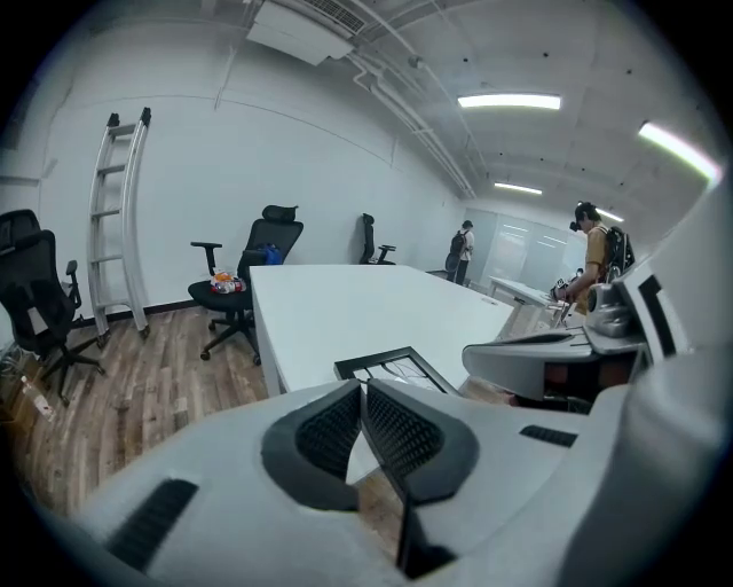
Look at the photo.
Of the spot at pixel (482, 162) and the spot at pixel (391, 147), the camera is farther from the spot at pixel (482, 162).
In this image, the depth of the spot at pixel (495, 257) is roughly 14.3 ft.
Relative to the camera, the spot at pixel (397, 211) sits at a depth of 9.8 ft.
Looking at the spot at pixel (502, 163) and the spot at pixel (494, 190), the one further back is the spot at pixel (494, 190).
The distance from the spot at pixel (433, 165) to the spot at pixel (495, 257) is 10.3 ft.
